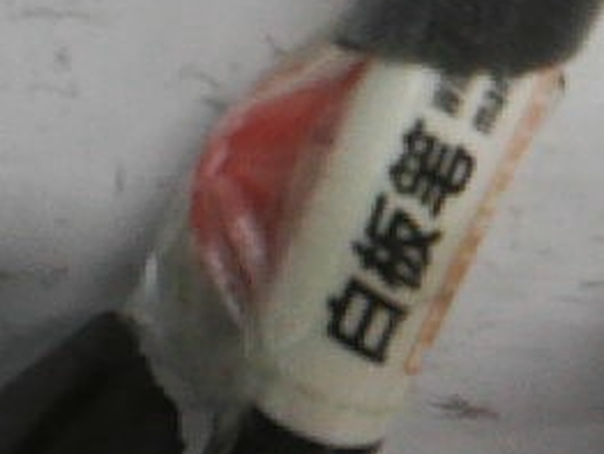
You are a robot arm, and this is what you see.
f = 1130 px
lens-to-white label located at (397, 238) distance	100mm
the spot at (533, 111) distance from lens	98mm
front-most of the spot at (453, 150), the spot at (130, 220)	The spot at (453, 150)
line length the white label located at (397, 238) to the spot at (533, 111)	17mm
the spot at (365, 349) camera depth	105mm
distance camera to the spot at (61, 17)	116mm
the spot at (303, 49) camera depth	113mm
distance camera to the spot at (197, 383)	113mm
